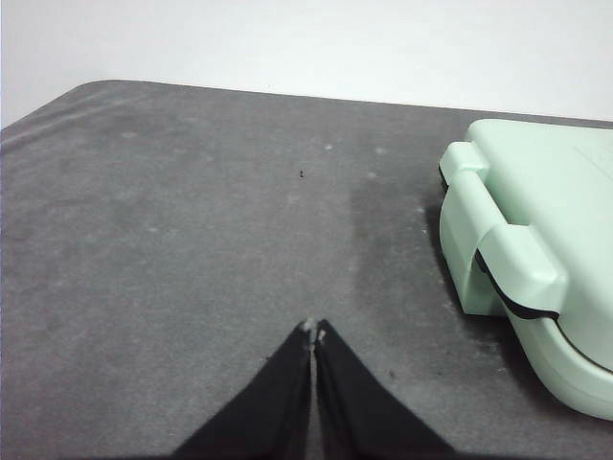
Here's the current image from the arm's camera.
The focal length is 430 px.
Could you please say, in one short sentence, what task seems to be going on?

The gripper seems to be hovering over a mostly bare dark surface, perhaps about to approach the item at the right.

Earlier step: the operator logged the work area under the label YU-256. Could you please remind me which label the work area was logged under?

It was YU-256.

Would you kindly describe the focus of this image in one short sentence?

The dark surface looks fairly sharp, while the gripper at the bottom edge is blurry.

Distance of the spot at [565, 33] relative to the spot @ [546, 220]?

Looks like 535 mm.

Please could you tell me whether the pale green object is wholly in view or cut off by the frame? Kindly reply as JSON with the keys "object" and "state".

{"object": "pale green object", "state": "cut off by the frame"}

